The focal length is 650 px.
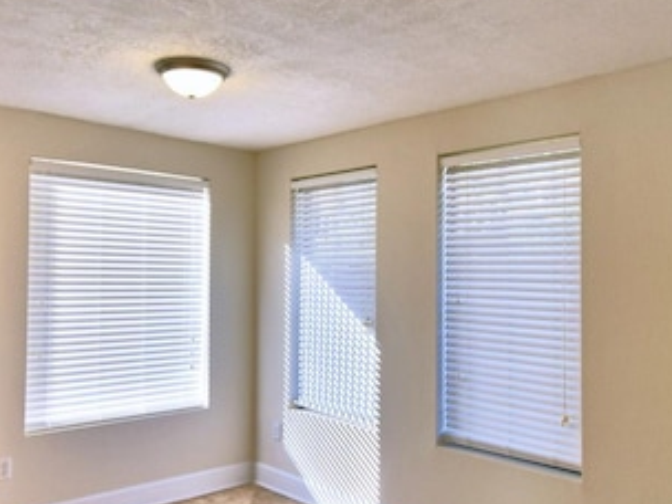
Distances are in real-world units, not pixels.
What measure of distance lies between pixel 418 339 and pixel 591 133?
1465 millimetres

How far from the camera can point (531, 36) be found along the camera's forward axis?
2.65 m

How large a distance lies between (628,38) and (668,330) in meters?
1.23

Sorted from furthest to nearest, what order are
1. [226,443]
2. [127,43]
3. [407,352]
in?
[226,443]
[407,352]
[127,43]

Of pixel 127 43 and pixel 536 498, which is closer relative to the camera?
pixel 127 43

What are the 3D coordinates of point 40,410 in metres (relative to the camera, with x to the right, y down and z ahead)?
(-1.78, 0.96, 3.80)

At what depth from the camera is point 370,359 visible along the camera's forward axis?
164 inches

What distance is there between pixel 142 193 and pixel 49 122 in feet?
2.44

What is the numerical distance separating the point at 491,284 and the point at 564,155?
762 millimetres

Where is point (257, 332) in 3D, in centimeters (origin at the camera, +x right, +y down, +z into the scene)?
(-61, 62, 494)

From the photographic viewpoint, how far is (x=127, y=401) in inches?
166

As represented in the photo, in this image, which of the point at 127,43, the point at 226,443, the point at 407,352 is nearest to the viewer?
the point at 127,43

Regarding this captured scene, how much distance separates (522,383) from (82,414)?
264cm

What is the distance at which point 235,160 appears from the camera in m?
4.86

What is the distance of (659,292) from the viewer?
2.91 m

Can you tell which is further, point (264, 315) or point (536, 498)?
point (264, 315)

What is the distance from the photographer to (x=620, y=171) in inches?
120

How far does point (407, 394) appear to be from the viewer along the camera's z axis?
3903 millimetres

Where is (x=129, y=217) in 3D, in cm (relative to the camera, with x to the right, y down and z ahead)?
(-138, -22, 425)

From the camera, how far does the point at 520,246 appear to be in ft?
11.3

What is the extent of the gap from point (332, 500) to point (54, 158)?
283cm

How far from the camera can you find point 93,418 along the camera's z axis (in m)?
4.02
